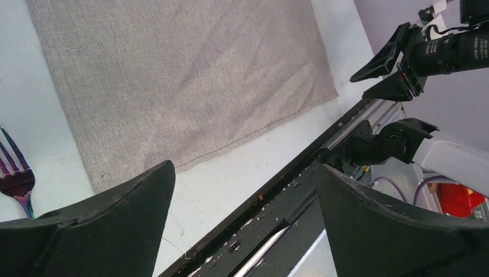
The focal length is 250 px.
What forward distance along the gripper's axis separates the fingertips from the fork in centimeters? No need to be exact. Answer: 4
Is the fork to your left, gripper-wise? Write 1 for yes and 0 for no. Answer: 1
